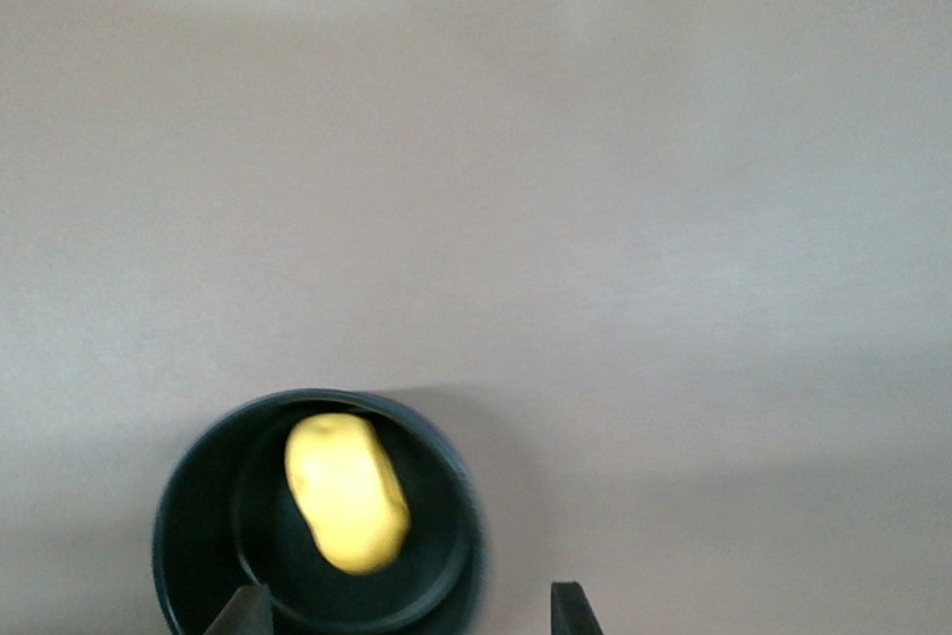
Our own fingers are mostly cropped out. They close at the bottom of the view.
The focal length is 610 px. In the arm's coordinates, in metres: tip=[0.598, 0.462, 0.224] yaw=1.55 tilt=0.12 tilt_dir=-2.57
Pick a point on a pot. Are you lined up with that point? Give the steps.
Pot: pixel (196, 525)
Where the gripper would land: (451, 475)
Gap right in the picture ≈ -0.139 m
Gap up in the picture ≈ -0.022 m
Picture right, in the arm's axes = (cos(yaw), sin(yaw)) = (cos(1.55), sin(1.55)) = (0.021, 1.000)
Picture up, in the arm's axes = (-sin(yaw), cos(yaw)) = (-1.000, 0.021)
Move = gap right · picture right + gap up · picture up = -0.139 · (0.021, 1.000) + (-0.022) · (-1.000, 0.021) = (0.019, -0.139) m
Goal = tip + move = (0.598, 0.462) + (0.019, -0.139) = (0.617, 0.323) m
Length of the move = √(0.019² + (-0.139)²) = 0.140 m
Lined up (within 0.02 m)? 0.140 ≥ 0.02, so no
